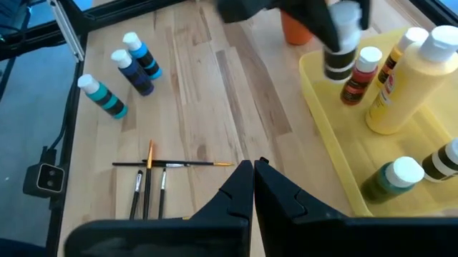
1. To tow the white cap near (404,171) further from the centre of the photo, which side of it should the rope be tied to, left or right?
right
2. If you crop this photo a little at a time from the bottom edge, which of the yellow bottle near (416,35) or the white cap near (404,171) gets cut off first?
the white cap
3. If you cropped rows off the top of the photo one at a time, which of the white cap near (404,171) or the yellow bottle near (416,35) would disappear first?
the yellow bottle
